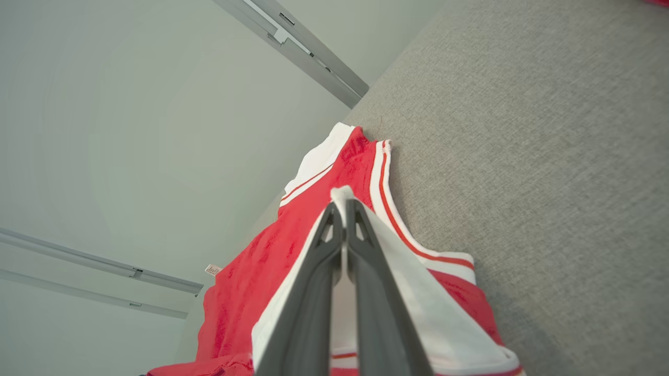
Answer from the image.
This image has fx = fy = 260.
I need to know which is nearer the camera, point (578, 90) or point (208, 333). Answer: point (578, 90)
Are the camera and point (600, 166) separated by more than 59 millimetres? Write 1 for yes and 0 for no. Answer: 1
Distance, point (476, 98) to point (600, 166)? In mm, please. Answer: 95
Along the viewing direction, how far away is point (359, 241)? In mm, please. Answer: 84
